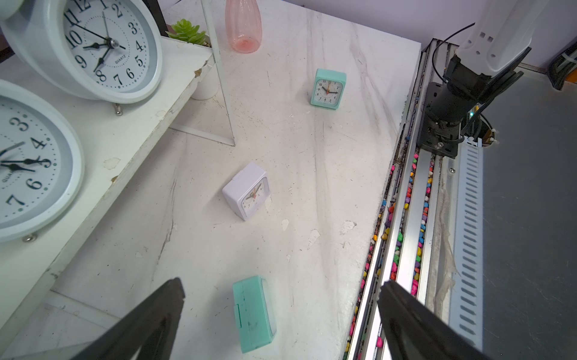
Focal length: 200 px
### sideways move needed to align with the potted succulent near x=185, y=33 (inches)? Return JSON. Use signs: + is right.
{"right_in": -6.6}

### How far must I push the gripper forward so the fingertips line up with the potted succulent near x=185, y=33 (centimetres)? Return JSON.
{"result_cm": 35.2}

